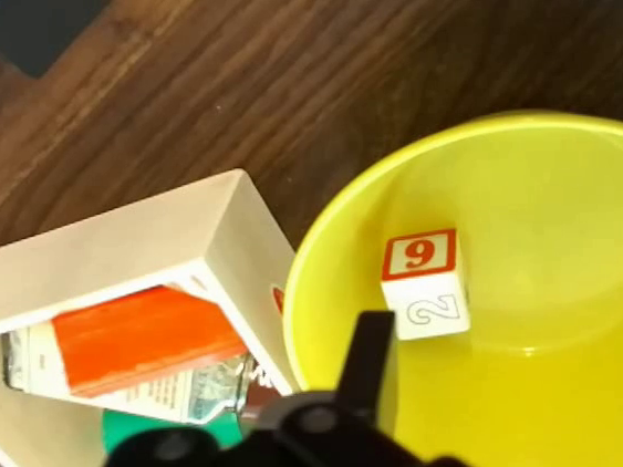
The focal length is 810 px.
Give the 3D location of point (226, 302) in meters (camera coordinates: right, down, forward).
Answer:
(-0.028, 0.024, 0.290)

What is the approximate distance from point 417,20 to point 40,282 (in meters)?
0.169

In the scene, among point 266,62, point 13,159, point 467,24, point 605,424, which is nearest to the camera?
point 467,24

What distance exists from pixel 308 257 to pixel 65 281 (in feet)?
0.326

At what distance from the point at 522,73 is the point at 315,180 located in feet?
0.304

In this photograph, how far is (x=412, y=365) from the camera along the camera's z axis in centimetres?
34.7

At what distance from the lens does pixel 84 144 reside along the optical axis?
337 millimetres

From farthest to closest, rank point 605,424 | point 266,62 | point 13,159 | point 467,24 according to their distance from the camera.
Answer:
point 13,159
point 605,424
point 266,62
point 467,24

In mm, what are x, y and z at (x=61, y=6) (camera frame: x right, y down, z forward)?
(-85, -79, 305)

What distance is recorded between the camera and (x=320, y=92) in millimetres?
307

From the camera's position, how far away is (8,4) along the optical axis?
308 mm

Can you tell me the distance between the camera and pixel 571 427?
13.07 inches

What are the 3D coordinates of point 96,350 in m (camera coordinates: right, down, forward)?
(-0.073, 0.041, 0.299)

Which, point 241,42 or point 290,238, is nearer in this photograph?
point 241,42

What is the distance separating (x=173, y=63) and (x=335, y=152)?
0.218ft

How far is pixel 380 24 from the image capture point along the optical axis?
28.8 centimetres

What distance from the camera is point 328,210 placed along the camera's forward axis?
10.06 inches

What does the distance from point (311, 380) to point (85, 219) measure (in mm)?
123

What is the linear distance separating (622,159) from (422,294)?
0.092 m

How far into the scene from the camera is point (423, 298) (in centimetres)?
30.8

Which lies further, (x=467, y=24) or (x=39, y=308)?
(x=39, y=308)

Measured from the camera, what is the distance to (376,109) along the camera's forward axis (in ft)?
1.004
